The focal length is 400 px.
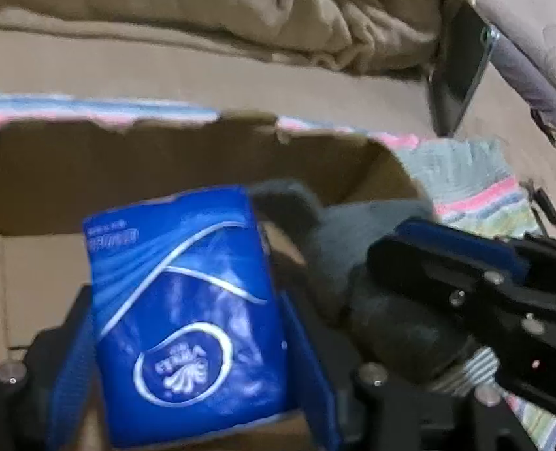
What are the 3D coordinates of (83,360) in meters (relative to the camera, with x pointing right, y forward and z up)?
(-0.046, 0.085, -0.034)

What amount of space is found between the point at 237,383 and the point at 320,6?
40.1 centimetres

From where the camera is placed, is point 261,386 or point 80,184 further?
point 80,184

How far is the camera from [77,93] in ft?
0.869

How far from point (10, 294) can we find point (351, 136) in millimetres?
181

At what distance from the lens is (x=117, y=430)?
8.8 centimetres

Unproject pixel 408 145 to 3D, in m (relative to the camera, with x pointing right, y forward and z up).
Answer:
(0.129, 0.370, 0.074)

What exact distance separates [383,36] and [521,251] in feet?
1.327

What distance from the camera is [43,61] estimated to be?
267mm

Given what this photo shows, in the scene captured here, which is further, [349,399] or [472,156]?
[472,156]

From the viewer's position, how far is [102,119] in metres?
0.134

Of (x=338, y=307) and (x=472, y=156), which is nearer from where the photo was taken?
(x=338, y=307)

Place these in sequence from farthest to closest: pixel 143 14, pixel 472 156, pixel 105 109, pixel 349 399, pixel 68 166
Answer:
pixel 472 156, pixel 143 14, pixel 105 109, pixel 68 166, pixel 349 399

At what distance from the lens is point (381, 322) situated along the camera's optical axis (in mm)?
142

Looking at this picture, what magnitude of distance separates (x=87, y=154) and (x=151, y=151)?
2.6 centimetres

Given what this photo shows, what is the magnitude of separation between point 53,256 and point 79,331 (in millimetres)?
94

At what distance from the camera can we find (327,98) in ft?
1.378

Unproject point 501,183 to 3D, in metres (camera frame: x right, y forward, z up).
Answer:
(0.259, 0.406, 0.042)

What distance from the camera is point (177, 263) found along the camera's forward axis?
0.106 meters

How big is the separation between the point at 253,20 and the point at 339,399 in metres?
0.376

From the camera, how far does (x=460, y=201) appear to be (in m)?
0.375

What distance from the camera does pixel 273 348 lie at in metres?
0.106

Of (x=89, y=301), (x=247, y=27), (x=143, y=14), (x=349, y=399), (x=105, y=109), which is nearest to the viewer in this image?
(x=349, y=399)
